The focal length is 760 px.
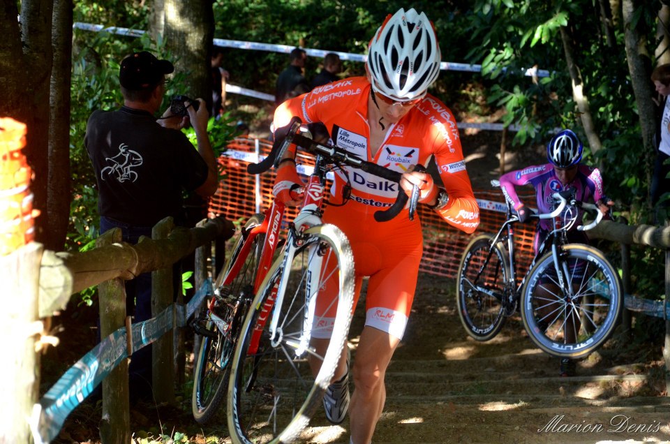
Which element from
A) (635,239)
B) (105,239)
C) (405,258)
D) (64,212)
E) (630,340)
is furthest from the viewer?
(630,340)

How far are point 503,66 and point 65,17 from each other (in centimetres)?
523

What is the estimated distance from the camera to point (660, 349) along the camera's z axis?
24.1 ft

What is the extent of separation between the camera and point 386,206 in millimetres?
4262

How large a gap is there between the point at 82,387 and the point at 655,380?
5.34 m

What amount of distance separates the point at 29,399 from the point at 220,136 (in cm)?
381

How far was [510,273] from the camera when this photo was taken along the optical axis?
751 cm

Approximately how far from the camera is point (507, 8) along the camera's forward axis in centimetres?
809

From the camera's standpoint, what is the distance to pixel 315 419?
5.30 m

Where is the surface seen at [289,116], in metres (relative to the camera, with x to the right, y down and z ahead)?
(-0.26, -0.60, 4.32)

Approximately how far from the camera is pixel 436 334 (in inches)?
356

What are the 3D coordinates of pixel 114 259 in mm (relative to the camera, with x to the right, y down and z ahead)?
(-947, 161, 3270)

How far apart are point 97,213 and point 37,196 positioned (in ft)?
5.14

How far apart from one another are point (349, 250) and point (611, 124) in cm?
606

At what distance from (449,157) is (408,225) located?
1.48 feet

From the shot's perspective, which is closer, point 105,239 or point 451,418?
point 105,239

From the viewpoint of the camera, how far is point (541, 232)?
7.33 m

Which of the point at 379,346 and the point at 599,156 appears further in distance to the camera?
the point at 599,156

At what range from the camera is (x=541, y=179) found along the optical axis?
24.2ft

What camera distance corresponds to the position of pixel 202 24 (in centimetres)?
654

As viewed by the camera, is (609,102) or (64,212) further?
(609,102)

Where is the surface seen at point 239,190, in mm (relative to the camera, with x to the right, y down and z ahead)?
(-1513, -504, 12078)

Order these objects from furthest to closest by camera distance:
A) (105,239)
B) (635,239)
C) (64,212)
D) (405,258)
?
1. (635,239)
2. (64,212)
3. (405,258)
4. (105,239)
